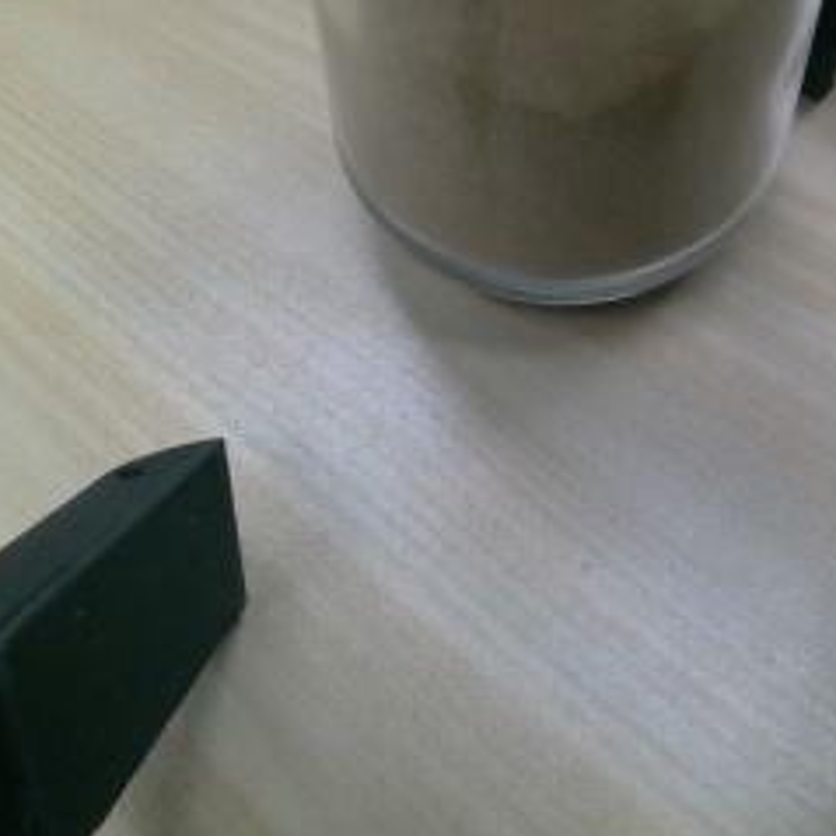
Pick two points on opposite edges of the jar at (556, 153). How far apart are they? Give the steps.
Physical size ≈ 8.3 cm
Opposite edges: (341, 153), (781, 153)
Size in pixels = 781 - 341 = 440 px
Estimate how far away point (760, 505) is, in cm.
14.1
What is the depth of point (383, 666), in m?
0.126
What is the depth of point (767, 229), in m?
0.171
